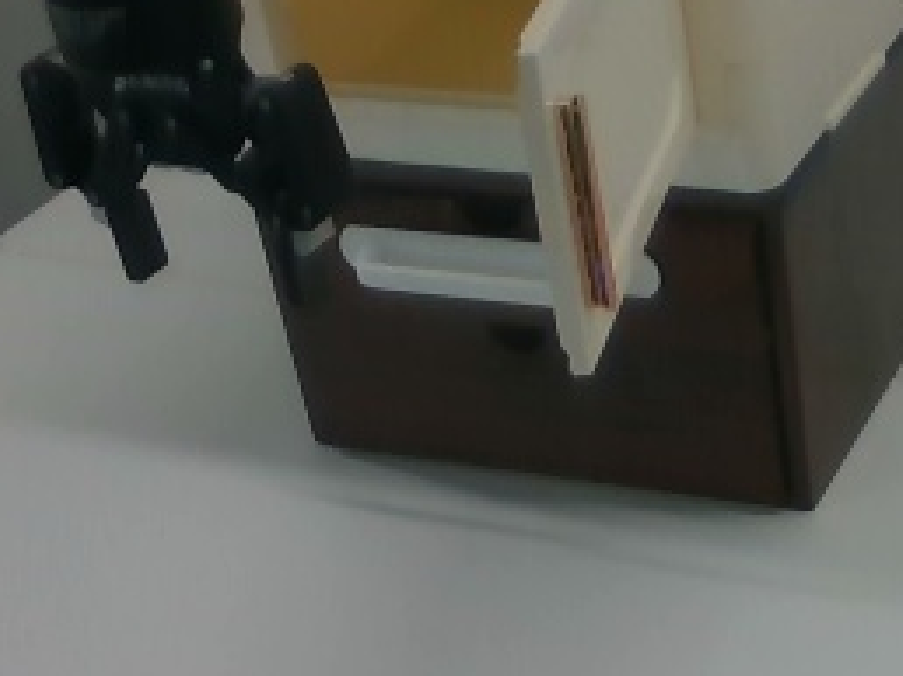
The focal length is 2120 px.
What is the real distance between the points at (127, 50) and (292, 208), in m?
0.091
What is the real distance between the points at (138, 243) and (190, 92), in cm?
10.4
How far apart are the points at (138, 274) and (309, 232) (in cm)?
10.3
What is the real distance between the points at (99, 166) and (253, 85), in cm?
9.6
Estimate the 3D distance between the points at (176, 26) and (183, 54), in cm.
1.2
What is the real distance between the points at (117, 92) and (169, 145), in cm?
3.0
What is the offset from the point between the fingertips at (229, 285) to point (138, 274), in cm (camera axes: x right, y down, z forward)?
-4.3, -0.6, 1.2
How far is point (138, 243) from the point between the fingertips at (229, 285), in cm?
4.7
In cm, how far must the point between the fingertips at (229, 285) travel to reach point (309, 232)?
6.4
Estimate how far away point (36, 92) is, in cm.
90.6
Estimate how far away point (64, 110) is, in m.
0.913
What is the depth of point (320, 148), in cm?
86.2
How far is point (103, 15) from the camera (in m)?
0.827
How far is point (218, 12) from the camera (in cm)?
84.8
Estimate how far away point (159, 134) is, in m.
0.885
